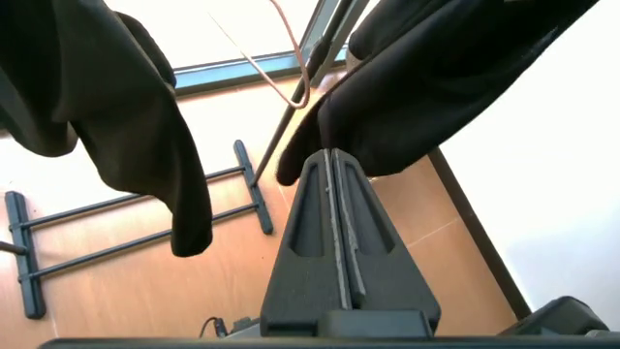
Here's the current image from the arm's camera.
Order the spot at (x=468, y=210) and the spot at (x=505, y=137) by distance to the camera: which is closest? The spot at (x=505, y=137).
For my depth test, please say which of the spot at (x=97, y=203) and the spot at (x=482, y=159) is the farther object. The spot at (x=482, y=159).
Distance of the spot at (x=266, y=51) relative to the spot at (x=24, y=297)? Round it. 130 cm.
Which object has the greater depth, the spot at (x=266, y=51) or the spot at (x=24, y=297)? The spot at (x=266, y=51).
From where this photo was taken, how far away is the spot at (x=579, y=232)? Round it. 108 cm.
